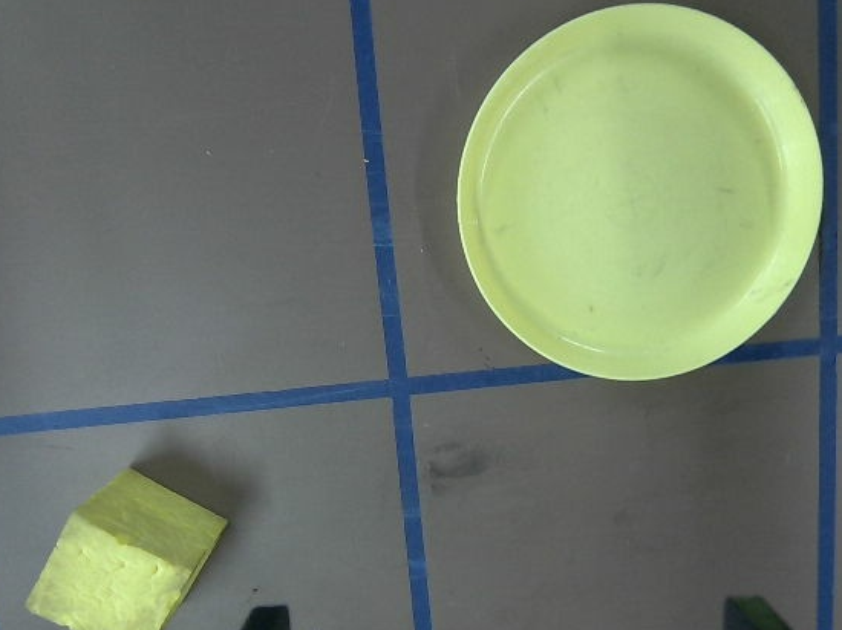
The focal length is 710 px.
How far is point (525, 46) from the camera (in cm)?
35.5
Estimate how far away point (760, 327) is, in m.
0.386
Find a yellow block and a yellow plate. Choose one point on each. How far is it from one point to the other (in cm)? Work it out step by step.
Yellow block: at (126, 565), depth ≈ 33.1 cm
Yellow plate: at (640, 190), depth ≈ 36.7 cm
Gap across the image ≈ 31.1 cm
Depth gap = 36.7 - 33.1 = 3.6 cm
Straight-line distance = √(gap across the image² + depth gap²) = √(31.1² + 3.6²) = 31.3 cm
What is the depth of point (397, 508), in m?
0.395
